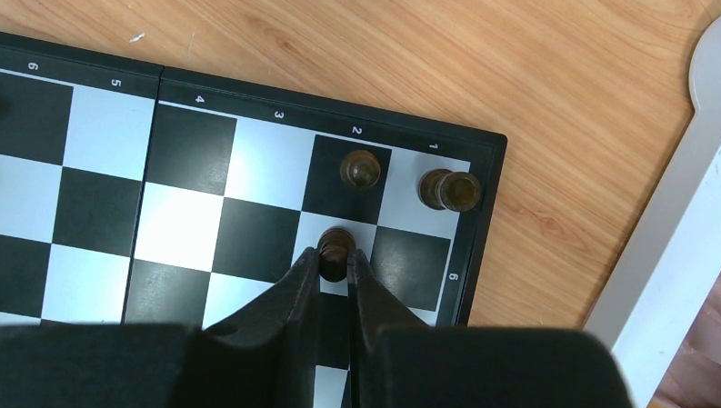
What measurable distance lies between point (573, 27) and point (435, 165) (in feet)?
0.301

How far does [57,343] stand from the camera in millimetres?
32

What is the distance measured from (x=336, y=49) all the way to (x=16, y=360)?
162 millimetres

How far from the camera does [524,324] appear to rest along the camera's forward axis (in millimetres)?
186

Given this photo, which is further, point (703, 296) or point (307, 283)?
point (703, 296)

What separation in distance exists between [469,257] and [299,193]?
0.076 m

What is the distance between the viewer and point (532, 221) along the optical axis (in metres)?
0.182

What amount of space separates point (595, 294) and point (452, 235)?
0.273 ft

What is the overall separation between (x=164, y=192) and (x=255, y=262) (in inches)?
1.81

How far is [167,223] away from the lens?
155 millimetres

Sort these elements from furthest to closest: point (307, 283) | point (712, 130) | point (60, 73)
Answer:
1. point (712, 130)
2. point (60, 73)
3. point (307, 283)

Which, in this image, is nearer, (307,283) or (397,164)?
(307,283)

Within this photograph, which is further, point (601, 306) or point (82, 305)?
point (601, 306)

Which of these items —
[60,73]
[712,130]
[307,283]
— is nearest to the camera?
[307,283]

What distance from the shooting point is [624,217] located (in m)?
0.185

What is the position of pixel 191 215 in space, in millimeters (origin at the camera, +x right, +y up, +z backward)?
(-68, -5, -155)

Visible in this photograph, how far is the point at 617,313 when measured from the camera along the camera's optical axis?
0.172m

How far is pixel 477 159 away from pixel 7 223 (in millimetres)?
191

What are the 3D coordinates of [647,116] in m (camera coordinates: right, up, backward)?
(0.132, 0.040, -0.182)

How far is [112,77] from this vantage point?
15.0cm

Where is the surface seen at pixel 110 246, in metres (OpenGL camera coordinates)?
(-0.101, -0.017, -0.154)

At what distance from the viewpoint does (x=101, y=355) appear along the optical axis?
0.103 ft

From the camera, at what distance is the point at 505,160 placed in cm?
17.9
